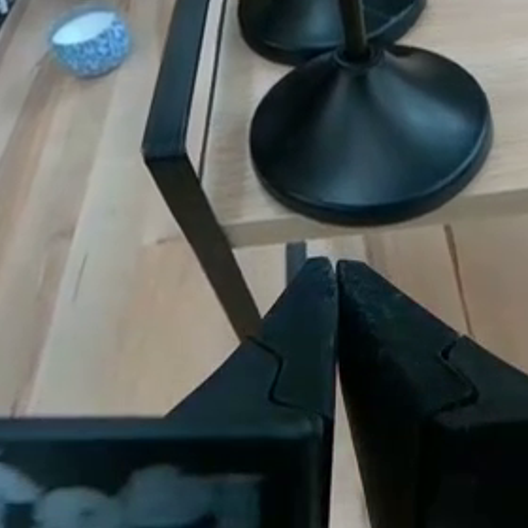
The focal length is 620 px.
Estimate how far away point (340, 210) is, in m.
0.16
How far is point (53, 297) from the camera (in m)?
0.35
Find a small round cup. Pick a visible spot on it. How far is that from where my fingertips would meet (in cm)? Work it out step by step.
Where the fingertips would meet: at (348, 294), depth ≈ 10.9 cm
Small round cup: at (91, 38), depth ≈ 46.7 cm
Forward = object depth − fingertip depth = 46.7 − 10.9 = 35.8 cm
Right of the fingertips ≈ -16.0 cm
Down from the fingertips ≈ -13.3 cm
Total distance = √(forward² + right² + down²) = √(35.8² + (-16.0)² + (-13.3)²) = 41.4 cm
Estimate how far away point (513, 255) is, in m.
0.31
